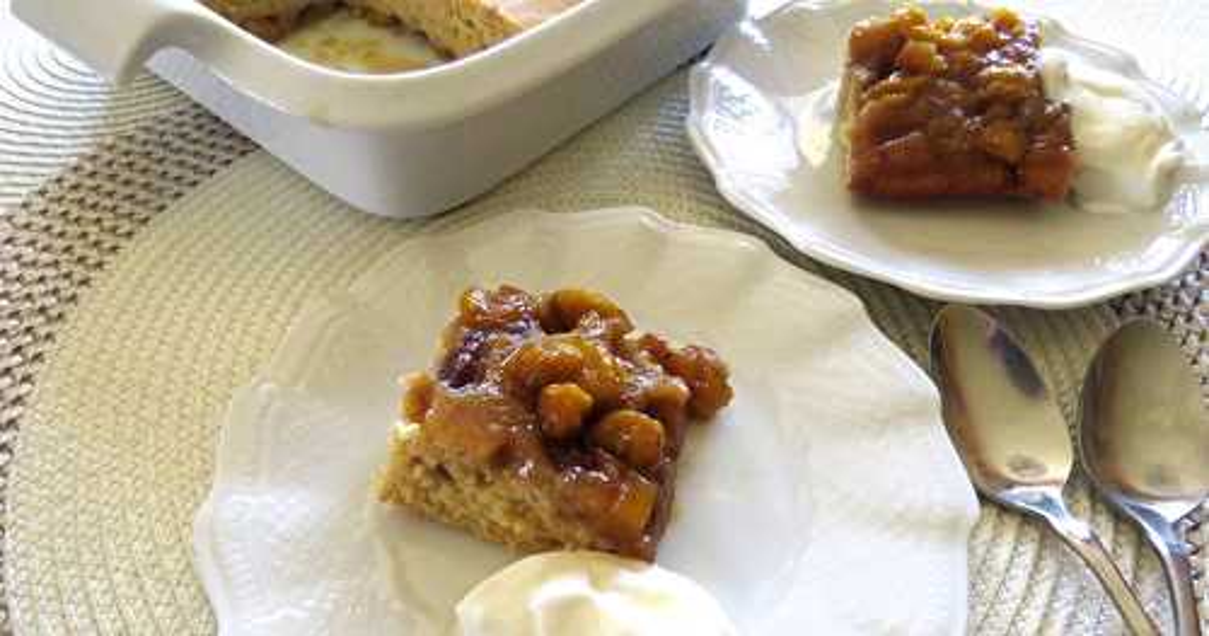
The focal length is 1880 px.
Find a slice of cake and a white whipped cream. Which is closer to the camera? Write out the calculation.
Slice of cake: at (550, 424), depth ≈ 44.3 cm
White whipped cream: at (1113, 136), depth ≈ 53.5 cm
Depths: 44.3 < 53.5
Closer to the camera: slice of cake
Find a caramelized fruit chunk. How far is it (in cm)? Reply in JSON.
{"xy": [629, 438], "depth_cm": 44.3}
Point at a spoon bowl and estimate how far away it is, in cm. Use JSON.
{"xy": [997, 407], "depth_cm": 48.8}
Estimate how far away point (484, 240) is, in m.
0.515
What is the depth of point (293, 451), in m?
0.460
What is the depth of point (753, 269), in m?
0.510
